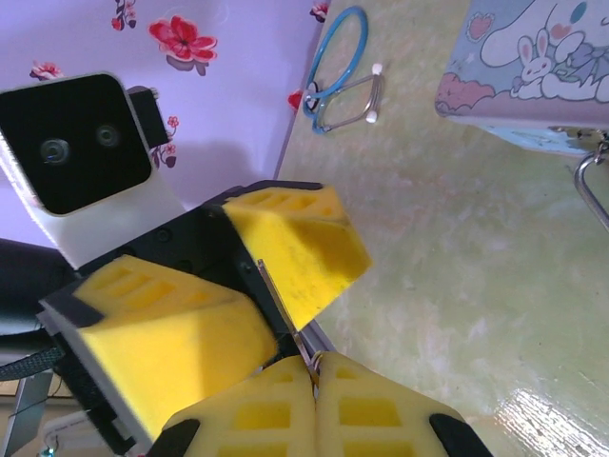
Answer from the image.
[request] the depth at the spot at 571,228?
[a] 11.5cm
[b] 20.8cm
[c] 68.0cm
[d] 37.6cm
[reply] [b] 20.8cm
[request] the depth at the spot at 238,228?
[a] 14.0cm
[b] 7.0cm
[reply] [a] 14.0cm
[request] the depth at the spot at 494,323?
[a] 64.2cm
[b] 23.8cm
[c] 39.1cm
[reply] [b] 23.8cm
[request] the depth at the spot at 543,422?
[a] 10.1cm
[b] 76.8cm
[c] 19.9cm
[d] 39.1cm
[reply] [c] 19.9cm
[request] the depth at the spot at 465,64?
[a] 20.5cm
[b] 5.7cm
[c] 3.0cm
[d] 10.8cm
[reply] [a] 20.5cm
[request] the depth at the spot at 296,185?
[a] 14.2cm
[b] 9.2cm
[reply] [a] 14.2cm
